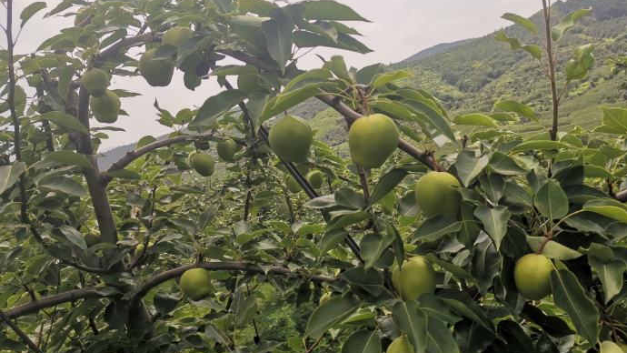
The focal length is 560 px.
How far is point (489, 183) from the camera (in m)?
0.710
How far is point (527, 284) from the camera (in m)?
0.651
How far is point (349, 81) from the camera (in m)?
0.748
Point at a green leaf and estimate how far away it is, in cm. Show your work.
Location: (575, 304)
Edge pixels: (555, 268), (597, 343)
Apparent size = √((597 − 555)² + (343 − 268)²) = 86 px
Real size ≈ 9.5 cm
Distance from the camera = focal length × real size ÷ apparent size = 560 × 9.5 ÷ 86 = 61.9 cm
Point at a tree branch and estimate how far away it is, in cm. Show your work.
Location: (223, 267)
Edge pixels: (132, 294), (333, 277)
Apparent size = √((333 − 132)² + (294 − 277)²) = 202 px
Real size ≈ 38.9 cm
Distance from the camera = focal length × real size ÷ apparent size = 560 × 38.9 ÷ 202 = 107.8 cm
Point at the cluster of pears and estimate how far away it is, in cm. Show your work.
Location: (164, 63)
Edge pixels: (147, 82), (183, 26)
Apparent size = √((183 − 147)² + (82 − 26)²) = 67 px
Real size ≈ 12.0 cm
Distance from the camera = focal length × real size ÷ apparent size = 560 × 12.0 ÷ 67 = 100.3 cm
